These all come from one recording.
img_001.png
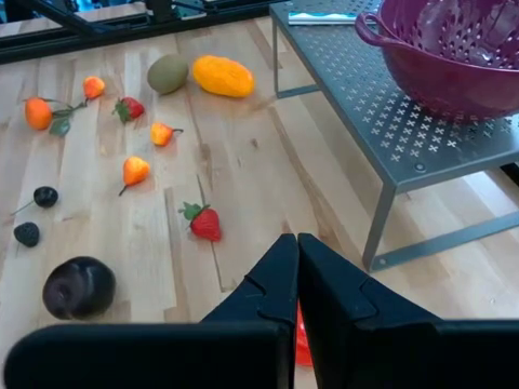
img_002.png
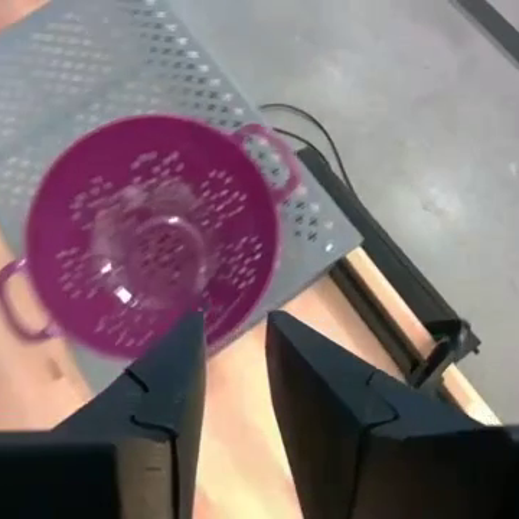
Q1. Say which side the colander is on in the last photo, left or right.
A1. Left.

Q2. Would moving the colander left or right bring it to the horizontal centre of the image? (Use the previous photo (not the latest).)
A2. Left.

